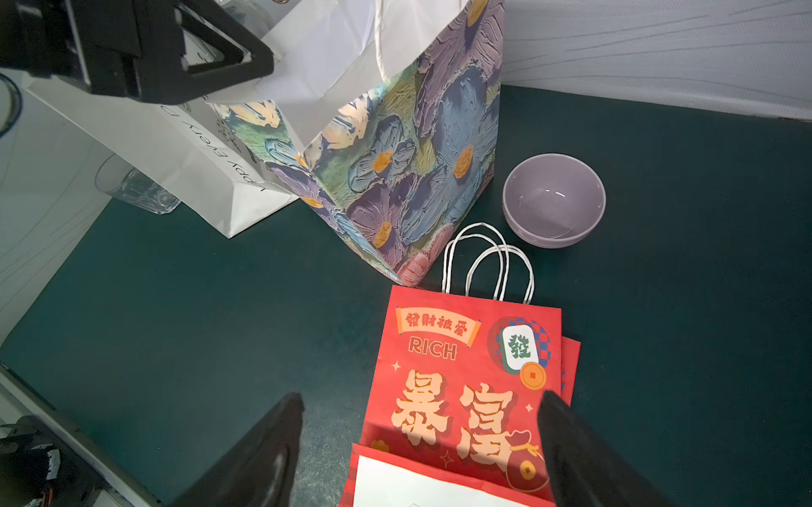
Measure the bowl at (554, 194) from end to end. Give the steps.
Physical size ~ 11.9 cm
Opposite edges: (554, 153), (554, 248)
Size in pixels = 248 - 153 = 95 px
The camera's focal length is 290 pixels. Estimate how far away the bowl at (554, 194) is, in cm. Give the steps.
Distance from the camera = focal length * physical size / size in pixels = 290 * 11.9 / 95 = 36.3 cm
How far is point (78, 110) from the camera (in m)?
0.30
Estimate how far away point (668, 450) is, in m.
0.29
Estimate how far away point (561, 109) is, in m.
0.47
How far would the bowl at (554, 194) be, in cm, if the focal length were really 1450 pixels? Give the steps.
Distance from the camera = focal length * physical size / size in pixels = 1450 * 11.9 / 95 = 181.6 cm
